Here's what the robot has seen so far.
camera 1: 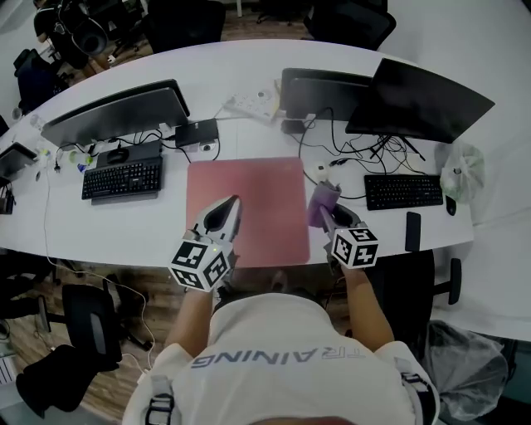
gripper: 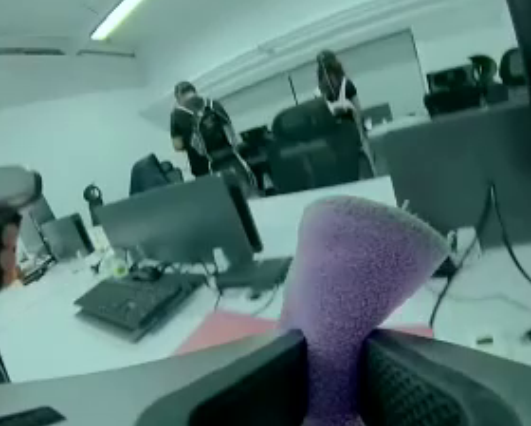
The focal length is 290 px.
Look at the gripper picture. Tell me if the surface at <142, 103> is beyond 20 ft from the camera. no
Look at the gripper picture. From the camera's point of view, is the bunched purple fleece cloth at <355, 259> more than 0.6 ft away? no
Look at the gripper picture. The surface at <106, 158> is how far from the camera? Looks like 14.1 ft.
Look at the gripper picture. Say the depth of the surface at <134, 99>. Somewhere near 15.5 ft.
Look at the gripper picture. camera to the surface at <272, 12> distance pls Estimated at 10.0 ft.
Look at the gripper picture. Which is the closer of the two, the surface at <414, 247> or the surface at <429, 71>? the surface at <414, 247>
